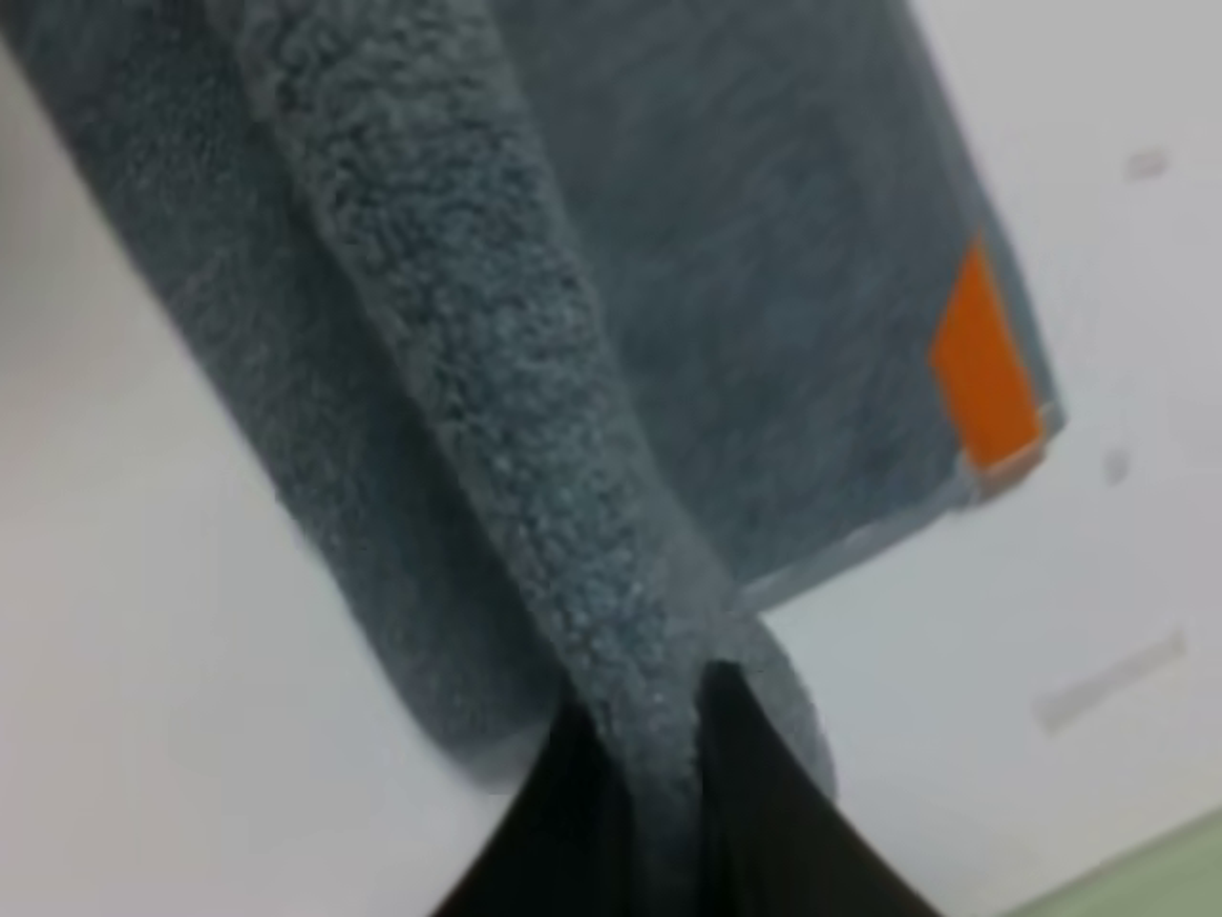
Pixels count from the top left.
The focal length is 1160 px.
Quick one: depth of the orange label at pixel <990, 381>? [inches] It's 10.3 inches away.
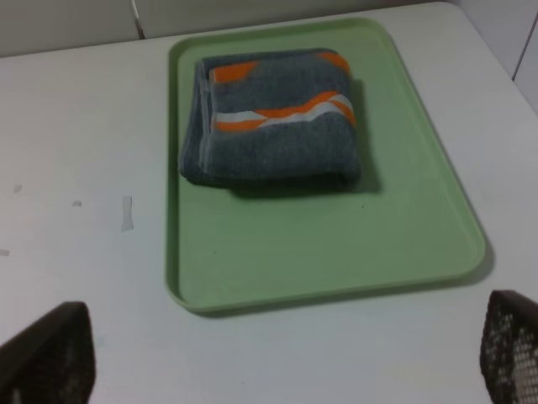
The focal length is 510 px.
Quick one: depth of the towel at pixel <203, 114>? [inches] It's 19.9 inches away.
